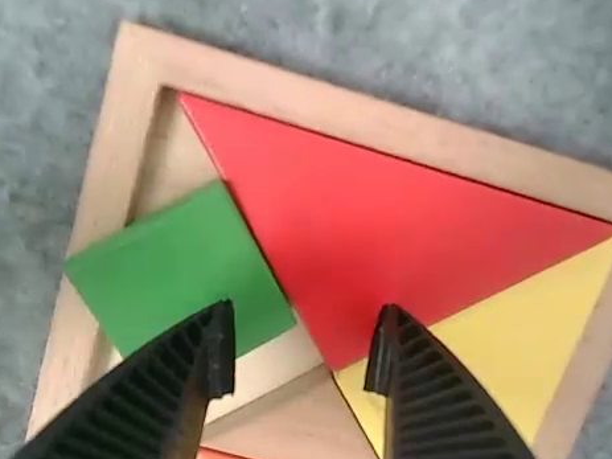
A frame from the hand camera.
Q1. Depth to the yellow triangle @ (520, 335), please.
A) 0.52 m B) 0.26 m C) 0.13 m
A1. C

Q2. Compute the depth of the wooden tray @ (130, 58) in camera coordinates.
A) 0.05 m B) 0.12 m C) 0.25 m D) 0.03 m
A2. B

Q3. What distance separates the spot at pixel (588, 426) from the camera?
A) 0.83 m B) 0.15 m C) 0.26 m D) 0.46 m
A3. B

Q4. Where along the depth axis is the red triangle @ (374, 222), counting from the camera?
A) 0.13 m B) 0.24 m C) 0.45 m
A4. A

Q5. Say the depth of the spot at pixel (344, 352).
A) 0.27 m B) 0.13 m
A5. B

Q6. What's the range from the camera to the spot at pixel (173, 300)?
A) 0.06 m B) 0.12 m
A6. B

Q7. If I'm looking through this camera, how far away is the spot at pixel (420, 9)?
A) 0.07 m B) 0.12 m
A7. B

